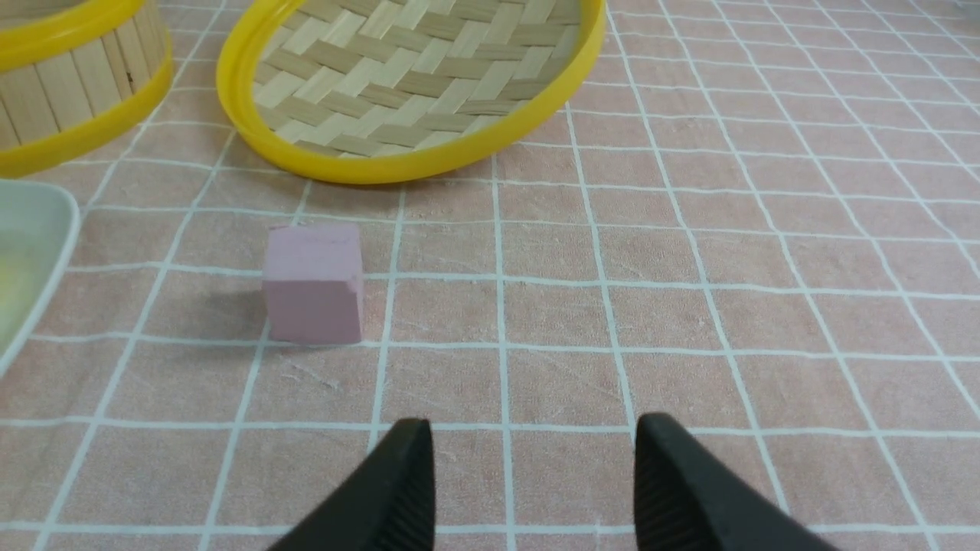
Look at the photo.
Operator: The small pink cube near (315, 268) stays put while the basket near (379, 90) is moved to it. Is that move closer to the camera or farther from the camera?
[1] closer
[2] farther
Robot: 1
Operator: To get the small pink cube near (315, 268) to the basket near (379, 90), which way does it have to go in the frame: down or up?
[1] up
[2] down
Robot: 1
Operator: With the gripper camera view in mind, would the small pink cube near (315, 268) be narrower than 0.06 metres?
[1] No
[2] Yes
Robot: 2
